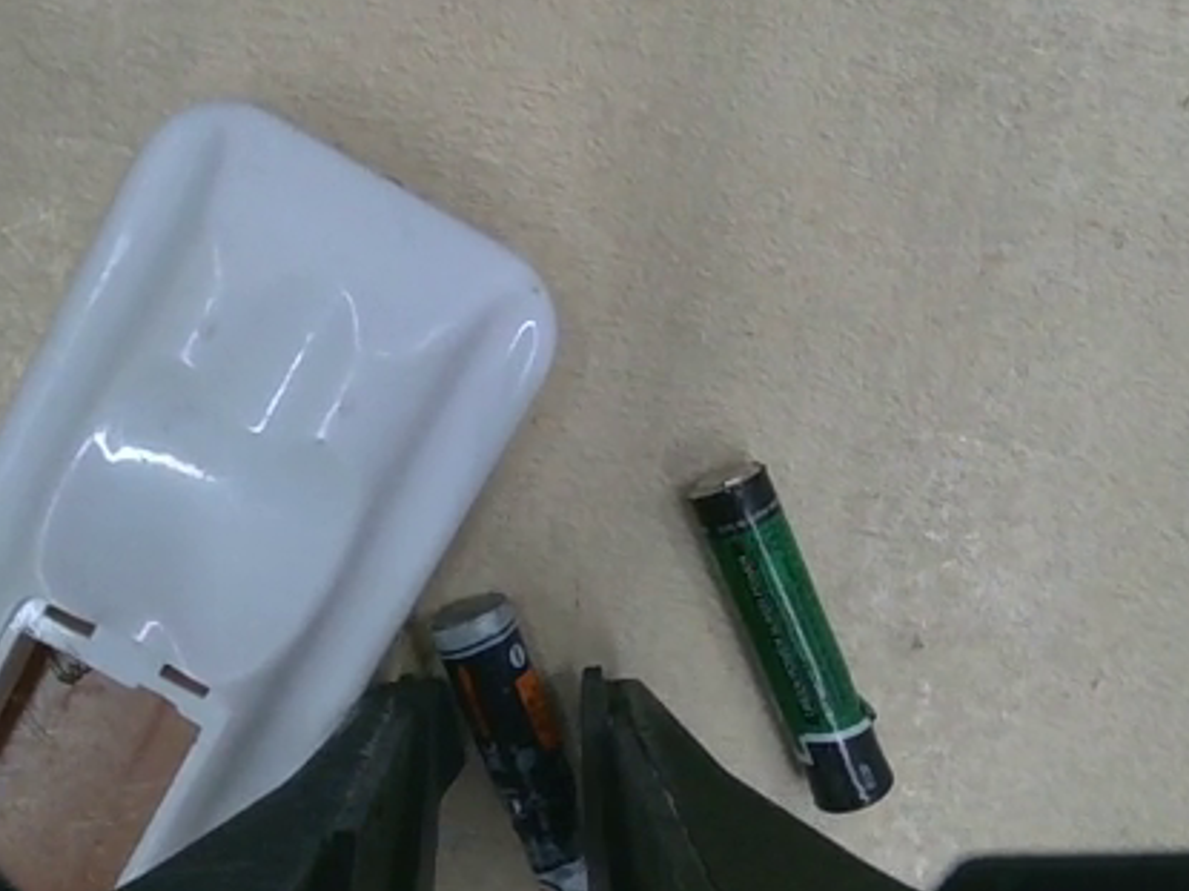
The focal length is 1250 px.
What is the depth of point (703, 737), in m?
0.15
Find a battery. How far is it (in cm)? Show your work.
Pixel: (752, 548)
Opposite edges: (722, 471), (864, 806)
Apparent size = √((864 - 722)² + (806 - 471)²) = 364 px
Real size ≈ 4.4 cm
Depth = focal length × real size / apparent size = 1250 × 4.4 / 364 = 15.1 cm
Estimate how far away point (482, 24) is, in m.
0.14
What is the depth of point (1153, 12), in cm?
14.3
